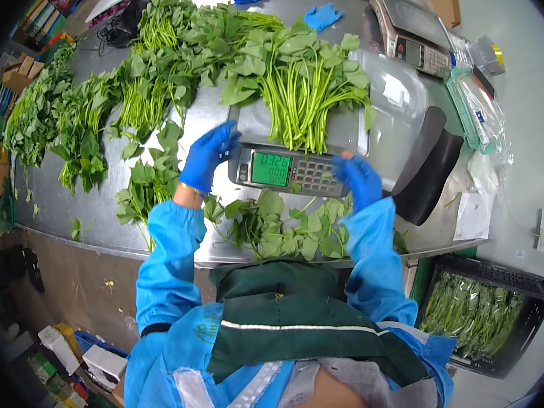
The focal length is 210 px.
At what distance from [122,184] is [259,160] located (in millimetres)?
471

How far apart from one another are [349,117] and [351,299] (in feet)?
1.357

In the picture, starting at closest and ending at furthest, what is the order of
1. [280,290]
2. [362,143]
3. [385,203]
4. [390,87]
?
[385,203], [280,290], [362,143], [390,87]

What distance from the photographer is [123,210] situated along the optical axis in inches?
21.11

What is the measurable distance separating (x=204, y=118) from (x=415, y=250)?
2.575ft

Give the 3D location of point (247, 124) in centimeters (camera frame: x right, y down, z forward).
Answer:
(-5.6, -17.8, 44.4)

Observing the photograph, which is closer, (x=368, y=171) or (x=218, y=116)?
(x=368, y=171)

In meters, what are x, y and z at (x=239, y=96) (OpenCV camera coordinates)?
(-0.075, -0.241, 0.420)

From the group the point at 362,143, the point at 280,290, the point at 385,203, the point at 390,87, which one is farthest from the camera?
the point at 390,87

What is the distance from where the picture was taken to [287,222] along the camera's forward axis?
1.835ft

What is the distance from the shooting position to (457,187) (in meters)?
0.555

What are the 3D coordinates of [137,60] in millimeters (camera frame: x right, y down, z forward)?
(-421, -433, 422)

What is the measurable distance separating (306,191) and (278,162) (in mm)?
108

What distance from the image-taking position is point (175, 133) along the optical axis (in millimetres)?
536

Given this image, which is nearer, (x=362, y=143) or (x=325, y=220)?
(x=362, y=143)

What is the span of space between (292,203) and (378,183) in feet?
0.853

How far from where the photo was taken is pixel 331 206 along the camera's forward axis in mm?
550

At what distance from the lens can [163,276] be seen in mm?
305

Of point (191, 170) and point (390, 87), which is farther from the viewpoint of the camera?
point (390, 87)

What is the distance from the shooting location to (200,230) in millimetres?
344

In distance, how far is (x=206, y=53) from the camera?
468 millimetres

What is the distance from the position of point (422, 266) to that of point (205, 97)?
109.1 cm

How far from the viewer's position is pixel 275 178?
52.3 cm
